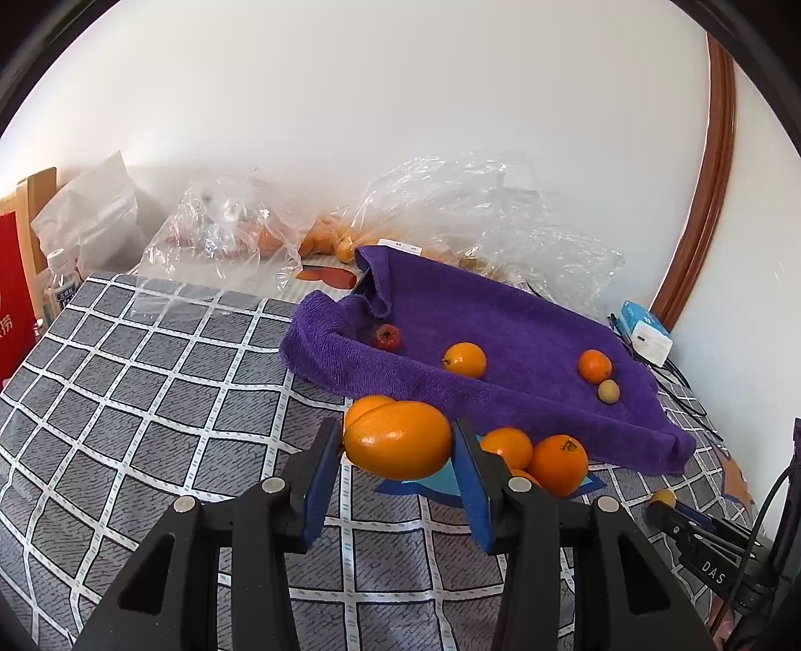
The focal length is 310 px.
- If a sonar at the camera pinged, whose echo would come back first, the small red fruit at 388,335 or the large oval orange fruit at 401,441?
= the large oval orange fruit
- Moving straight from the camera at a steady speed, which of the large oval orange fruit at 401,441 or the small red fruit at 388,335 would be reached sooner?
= the large oval orange fruit
